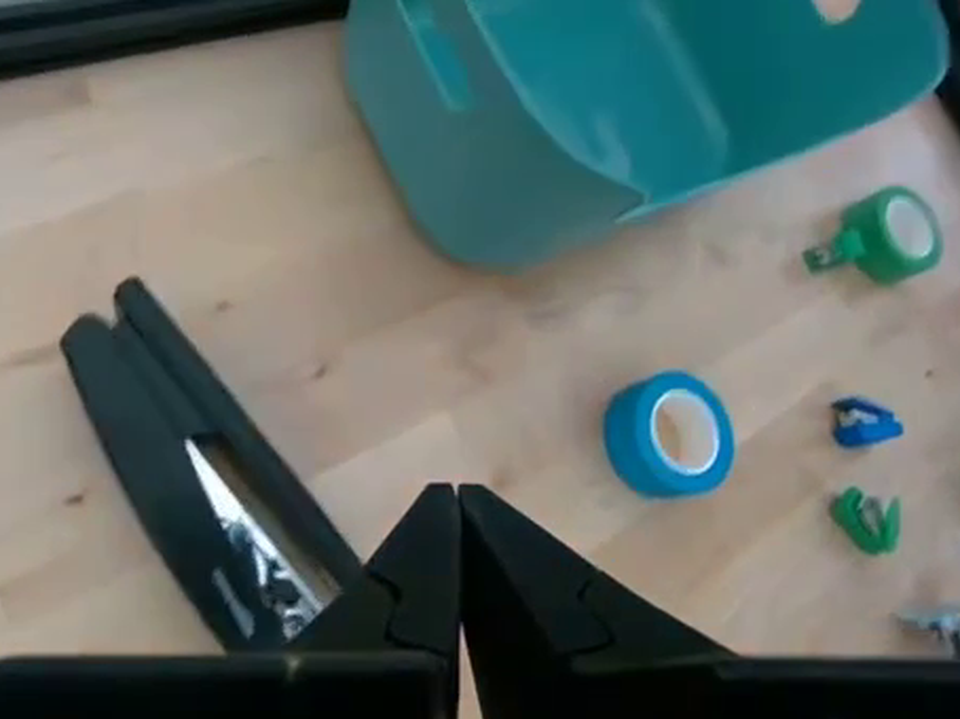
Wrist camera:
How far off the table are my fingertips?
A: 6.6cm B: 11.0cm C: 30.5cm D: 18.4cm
D
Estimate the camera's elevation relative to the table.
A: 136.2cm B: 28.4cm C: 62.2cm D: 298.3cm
B
